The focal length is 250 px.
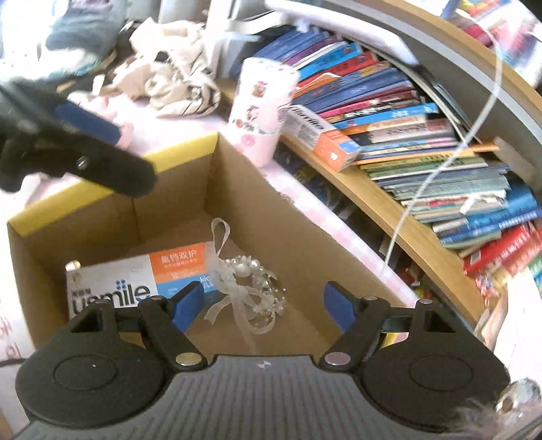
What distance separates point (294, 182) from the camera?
412mm

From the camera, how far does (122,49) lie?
1.573 feet

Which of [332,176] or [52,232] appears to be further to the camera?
[332,176]

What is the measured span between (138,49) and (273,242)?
1.674 feet

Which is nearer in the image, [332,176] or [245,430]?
[245,430]

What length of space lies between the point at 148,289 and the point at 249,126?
0.260m

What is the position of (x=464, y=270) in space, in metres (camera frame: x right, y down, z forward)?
(0.351, 0.079, 0.329)

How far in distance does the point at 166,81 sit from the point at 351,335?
0.533 meters

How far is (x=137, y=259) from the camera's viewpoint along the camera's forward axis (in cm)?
21.7

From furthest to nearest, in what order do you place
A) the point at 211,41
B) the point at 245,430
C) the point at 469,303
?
the point at 211,41 > the point at 469,303 > the point at 245,430

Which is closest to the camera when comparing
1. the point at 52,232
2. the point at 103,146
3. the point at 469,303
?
the point at 103,146

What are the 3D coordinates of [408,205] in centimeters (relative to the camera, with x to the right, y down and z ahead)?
(24.9, -3.4, 37.7)

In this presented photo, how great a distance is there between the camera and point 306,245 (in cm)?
21.4

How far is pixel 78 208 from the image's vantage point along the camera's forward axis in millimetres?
171

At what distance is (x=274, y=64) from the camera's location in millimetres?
314

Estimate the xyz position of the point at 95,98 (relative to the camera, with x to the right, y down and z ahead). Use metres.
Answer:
(-0.277, -0.213, 0.316)

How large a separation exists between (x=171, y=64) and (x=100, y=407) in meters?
0.552

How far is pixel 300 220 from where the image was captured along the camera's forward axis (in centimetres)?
20.8

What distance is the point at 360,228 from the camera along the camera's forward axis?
49.3 centimetres

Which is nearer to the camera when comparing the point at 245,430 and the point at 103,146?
the point at 245,430

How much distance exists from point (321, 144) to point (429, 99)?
195mm

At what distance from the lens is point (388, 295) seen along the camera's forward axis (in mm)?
173

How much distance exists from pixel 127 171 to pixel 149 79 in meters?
0.466
